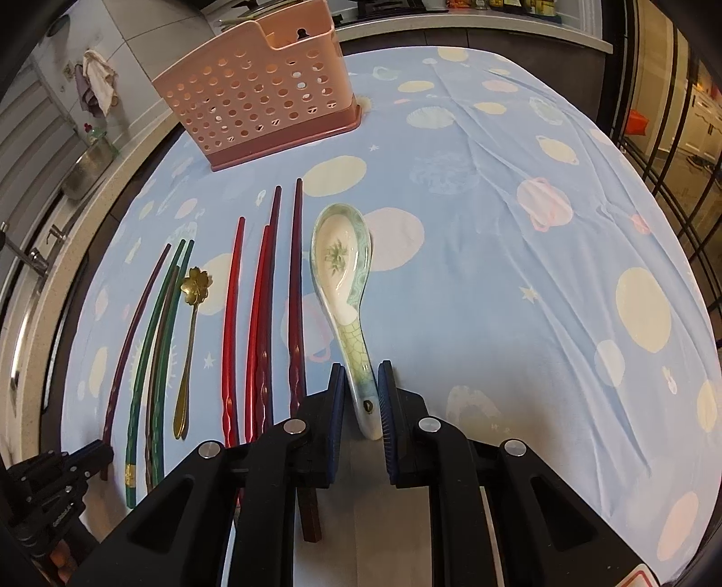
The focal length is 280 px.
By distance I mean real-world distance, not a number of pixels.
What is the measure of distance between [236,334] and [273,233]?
0.07 m

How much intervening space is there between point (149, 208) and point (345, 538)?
425mm

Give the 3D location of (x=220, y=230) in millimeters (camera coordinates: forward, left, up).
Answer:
(209, 120, 61)

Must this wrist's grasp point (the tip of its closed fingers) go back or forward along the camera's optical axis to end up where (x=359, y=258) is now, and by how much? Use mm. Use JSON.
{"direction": "forward", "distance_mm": 26}

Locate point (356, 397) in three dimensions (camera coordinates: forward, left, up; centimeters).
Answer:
(11.5, 0.3, -4.0)

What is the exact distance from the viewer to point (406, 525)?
0.298 feet

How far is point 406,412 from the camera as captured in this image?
0.08 meters

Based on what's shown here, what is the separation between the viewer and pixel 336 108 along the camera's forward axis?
217 millimetres

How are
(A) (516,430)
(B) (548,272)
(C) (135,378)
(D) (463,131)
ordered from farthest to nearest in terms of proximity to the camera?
1. (D) (463,131)
2. (C) (135,378)
3. (B) (548,272)
4. (A) (516,430)

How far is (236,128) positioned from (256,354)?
232mm

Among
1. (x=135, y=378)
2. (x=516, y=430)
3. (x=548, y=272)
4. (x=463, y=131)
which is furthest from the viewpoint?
(x=463, y=131)

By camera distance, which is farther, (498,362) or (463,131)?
(463,131)

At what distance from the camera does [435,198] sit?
16.6cm

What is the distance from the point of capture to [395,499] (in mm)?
98

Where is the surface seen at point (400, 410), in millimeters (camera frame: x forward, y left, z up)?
(83, -12, -33)

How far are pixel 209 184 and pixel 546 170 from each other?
328mm

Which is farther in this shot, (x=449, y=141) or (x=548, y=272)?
(x=449, y=141)

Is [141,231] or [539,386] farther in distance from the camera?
[141,231]

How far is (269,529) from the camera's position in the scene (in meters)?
0.04

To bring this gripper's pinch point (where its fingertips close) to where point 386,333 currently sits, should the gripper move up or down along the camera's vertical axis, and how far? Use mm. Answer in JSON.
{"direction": "up", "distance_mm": 22}

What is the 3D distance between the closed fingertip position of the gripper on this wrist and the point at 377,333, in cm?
2.4

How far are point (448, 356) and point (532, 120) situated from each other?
0.809ft

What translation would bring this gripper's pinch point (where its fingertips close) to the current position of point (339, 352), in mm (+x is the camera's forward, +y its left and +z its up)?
(6, 13, 12)

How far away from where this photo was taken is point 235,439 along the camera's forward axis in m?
0.12

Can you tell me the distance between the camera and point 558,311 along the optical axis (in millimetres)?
116

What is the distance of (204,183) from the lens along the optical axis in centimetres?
26.6

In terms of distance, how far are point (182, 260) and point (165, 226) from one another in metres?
0.09
